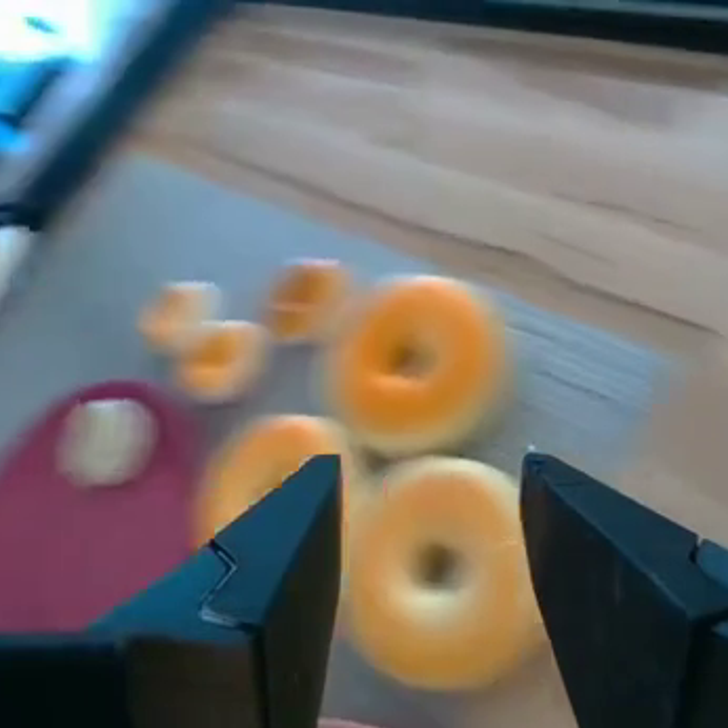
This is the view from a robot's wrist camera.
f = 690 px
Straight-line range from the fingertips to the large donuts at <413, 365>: 7.3 in.
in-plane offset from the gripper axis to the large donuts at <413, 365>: 0.1 in right, 1.7 in down.
